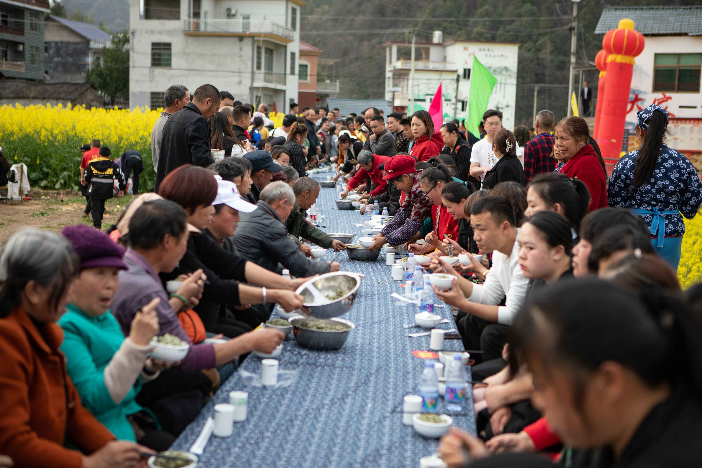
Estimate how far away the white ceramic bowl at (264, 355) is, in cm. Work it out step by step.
Opposite edges: (252, 353), (282, 345)
Physical size ≈ 14.6 cm
Apparent size = √((282 - 252)² + (353 - 345)²) = 31 px
Focal length ≈ 590 px
Distance from the camera = focal length · physical size / apparent size = 590 · 14.6 / 31 = 277.9 cm
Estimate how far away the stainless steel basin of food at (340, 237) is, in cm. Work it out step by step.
Opposite edges: (328, 233), (354, 235)
Physical size ≈ 25.1 cm
Apparent size = √((354 - 328)² + (235 - 233)²) = 26 px
Distance from the camera = focal length · physical size / apparent size = 590 · 25.1 / 26 = 569.6 cm
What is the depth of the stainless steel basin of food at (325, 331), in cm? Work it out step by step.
Opposite edges: (289, 321), (354, 325)
Physical size ≈ 31.0 cm
Apparent size = √((354 - 289)² + (325 - 321)²) = 65 px
Distance from the camera = focal length · physical size / apparent size = 590 · 31.0 / 65 = 281.4 cm
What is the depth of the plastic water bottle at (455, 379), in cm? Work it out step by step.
Opposite edges: (457, 353), (454, 413)
Physical size ≈ 23.8 cm
Apparent size = √((457 - 454)² + (413 - 353)²) = 60 px
Distance from the camera = focal length · physical size / apparent size = 590 · 23.8 / 60 = 234.0 cm
